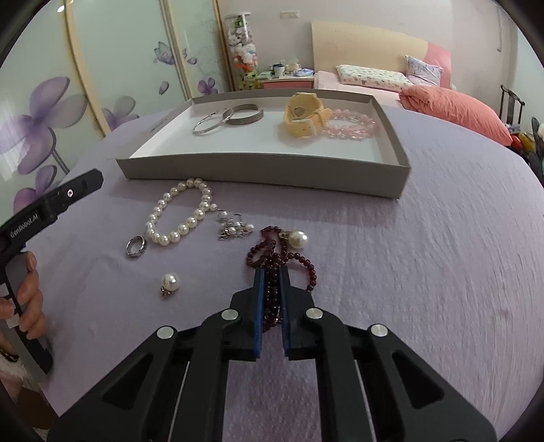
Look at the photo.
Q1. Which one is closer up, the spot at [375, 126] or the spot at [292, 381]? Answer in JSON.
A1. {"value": "spot at [292, 381]"}

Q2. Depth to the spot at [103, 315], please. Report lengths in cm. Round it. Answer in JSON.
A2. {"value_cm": 12}

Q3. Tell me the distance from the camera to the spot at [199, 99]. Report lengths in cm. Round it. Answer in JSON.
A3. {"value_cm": 33}

